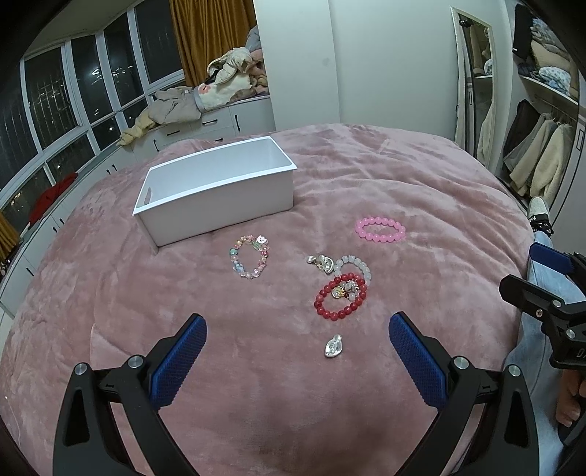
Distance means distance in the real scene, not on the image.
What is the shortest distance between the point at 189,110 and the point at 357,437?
191.7 cm

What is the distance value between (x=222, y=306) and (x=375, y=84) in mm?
1385

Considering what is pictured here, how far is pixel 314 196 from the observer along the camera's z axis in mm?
431

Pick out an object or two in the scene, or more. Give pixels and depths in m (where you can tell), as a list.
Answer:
- empty white box (220,190): 0.345 m
- small silver pendant (333,345): 0.247 m
- white bead bracelet (361,268)
- pastel charm bracelet (250,256)
- pink blanket (403,176): 0.446 m
- red bead bracelet (341,298)

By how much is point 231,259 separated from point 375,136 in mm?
569

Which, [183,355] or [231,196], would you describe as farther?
[231,196]

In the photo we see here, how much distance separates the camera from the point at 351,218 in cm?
38.5

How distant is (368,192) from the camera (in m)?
0.421

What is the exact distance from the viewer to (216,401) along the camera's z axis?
20.8 cm

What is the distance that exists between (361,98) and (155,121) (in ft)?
5.119

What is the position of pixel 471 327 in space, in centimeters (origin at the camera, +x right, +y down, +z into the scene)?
(23.0, 9.8, 21.5)

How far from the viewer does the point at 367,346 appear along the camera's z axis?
0.783 feet

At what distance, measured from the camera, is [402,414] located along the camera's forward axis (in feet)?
0.574

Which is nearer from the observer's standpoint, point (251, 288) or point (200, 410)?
point (200, 410)

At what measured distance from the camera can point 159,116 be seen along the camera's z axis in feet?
4.296

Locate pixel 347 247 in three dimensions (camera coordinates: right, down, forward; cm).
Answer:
(8.3, -0.8, 34.9)

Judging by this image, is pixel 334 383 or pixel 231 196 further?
pixel 231 196

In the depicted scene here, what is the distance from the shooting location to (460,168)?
17.24 inches
